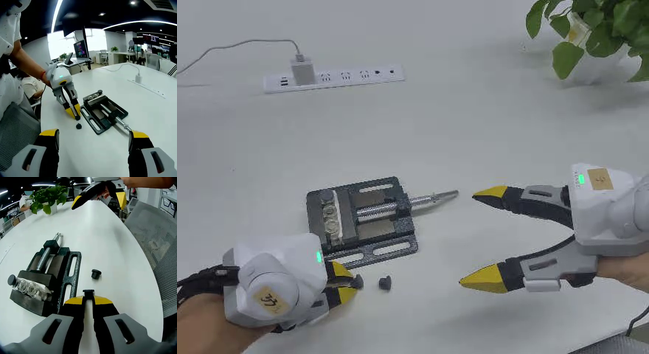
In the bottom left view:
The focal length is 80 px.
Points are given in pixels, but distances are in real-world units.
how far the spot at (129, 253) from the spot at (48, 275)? I'd say 0.200 m.
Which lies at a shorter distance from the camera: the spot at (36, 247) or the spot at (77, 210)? The spot at (36, 247) is nearer the lens.
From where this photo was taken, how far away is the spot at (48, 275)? Around 0.104 m.
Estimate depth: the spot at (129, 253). Around 0.194 m.
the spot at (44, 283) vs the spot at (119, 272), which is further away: The spot at (119, 272) is farther.
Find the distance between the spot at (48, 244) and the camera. That's 0.152 m.
